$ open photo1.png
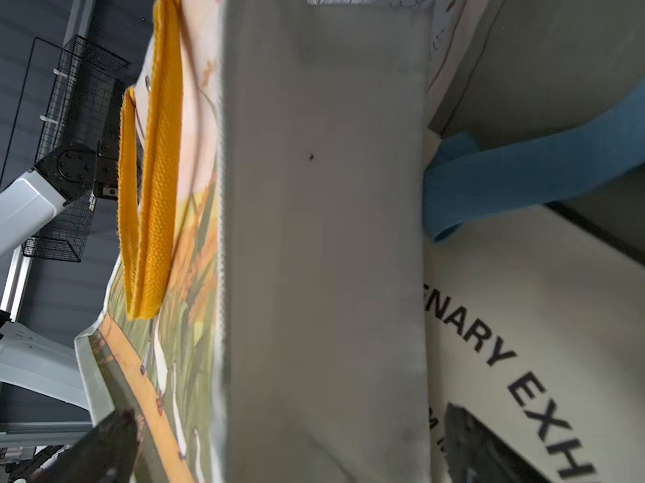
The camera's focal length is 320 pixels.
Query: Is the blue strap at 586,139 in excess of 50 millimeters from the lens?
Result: yes
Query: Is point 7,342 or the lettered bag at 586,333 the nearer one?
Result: the lettered bag at 586,333
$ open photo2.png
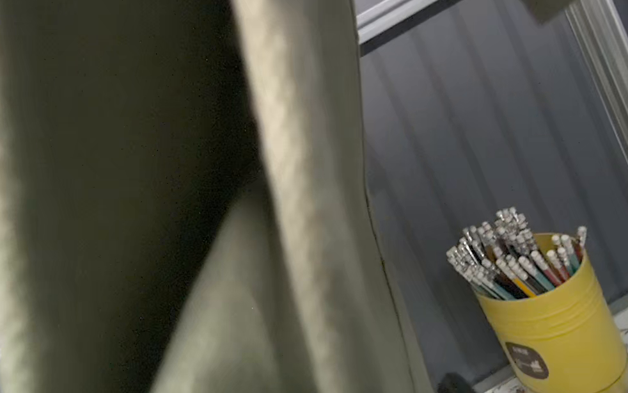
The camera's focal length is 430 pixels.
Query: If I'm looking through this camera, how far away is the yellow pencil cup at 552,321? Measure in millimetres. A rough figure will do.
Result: around 428 millimeters
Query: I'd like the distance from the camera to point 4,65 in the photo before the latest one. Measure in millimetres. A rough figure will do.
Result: around 561 millimeters
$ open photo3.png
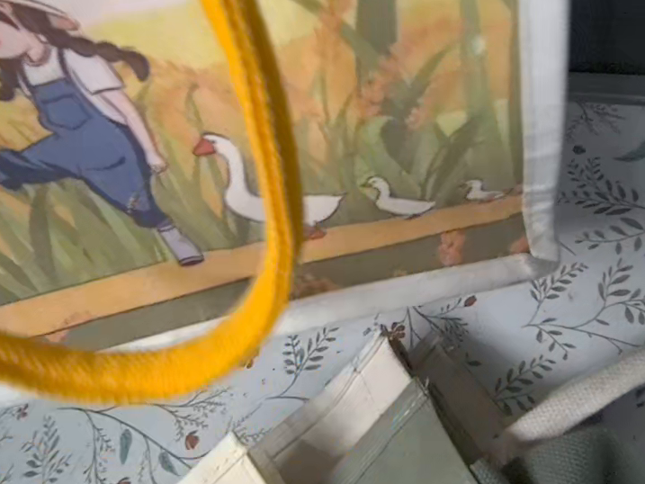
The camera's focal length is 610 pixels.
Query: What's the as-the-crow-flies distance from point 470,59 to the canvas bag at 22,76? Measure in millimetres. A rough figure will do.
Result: around 140 millimeters
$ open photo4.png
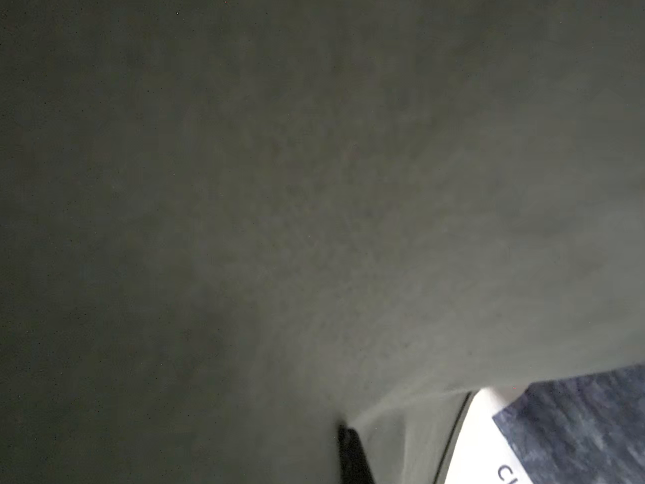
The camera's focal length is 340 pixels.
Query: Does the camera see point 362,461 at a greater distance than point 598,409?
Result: no
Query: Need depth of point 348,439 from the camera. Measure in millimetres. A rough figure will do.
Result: around 85 millimeters
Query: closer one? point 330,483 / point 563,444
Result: point 330,483
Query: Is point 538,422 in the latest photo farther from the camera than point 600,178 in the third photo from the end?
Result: no
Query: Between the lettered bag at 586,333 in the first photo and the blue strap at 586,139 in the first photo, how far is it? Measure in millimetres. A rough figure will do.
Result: around 63 millimeters
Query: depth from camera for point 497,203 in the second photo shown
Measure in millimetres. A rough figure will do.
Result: around 574 millimeters
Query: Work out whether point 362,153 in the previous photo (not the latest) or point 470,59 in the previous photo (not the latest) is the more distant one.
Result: point 362,153 in the previous photo (not the latest)
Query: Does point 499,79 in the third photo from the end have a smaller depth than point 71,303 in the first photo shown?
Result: yes
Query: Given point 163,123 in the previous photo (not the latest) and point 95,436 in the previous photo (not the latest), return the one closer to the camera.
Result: point 163,123 in the previous photo (not the latest)
